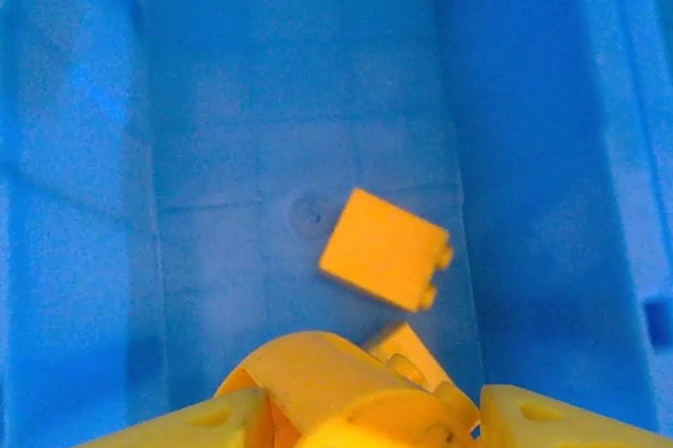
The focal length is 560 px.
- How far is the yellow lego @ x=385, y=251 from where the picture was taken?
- About 19.5 centimetres from the camera.
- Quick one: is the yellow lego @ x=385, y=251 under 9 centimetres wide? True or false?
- True.
